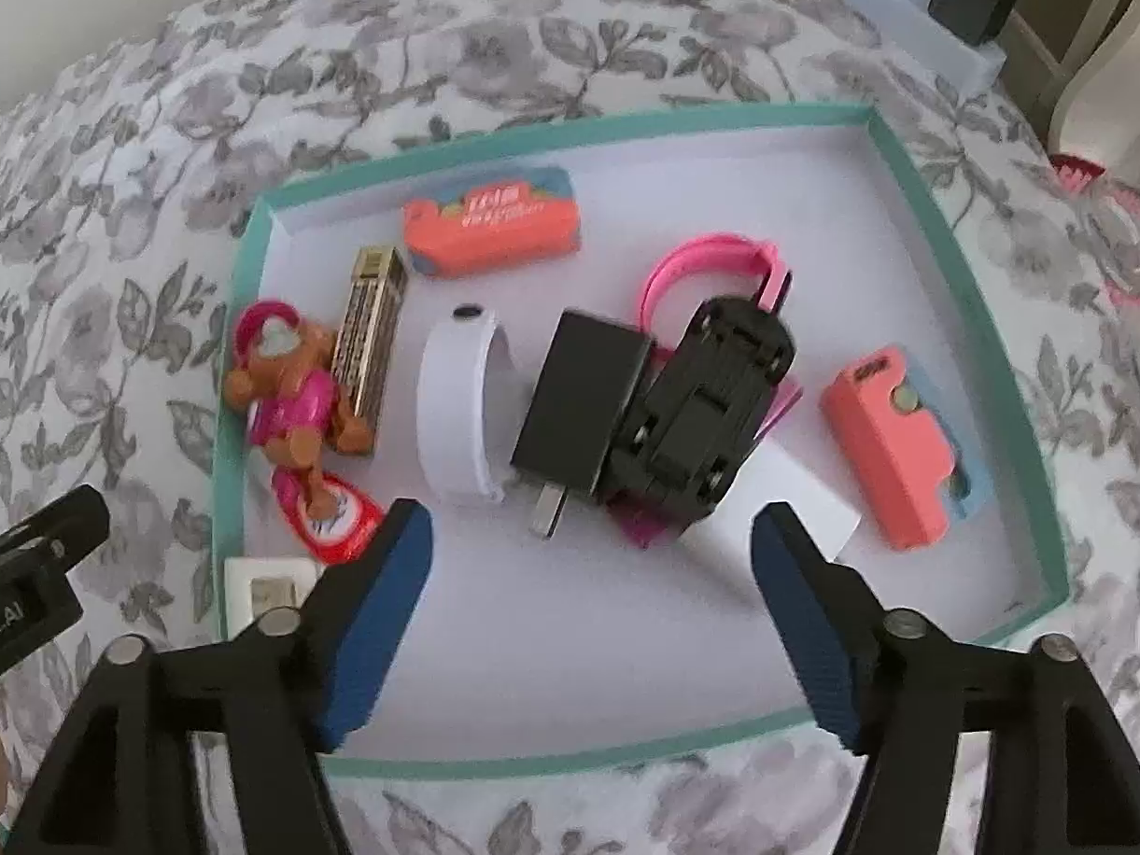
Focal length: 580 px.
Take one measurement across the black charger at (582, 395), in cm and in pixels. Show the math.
Actual size ≈ 7.0 cm
Edge pixels: (533, 528), (611, 321)
Apparent size = √((611 - 533)² + (528 - 321)²) = 221 px
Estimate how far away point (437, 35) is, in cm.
29.6
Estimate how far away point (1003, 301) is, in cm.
21.5
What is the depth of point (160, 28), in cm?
37.7
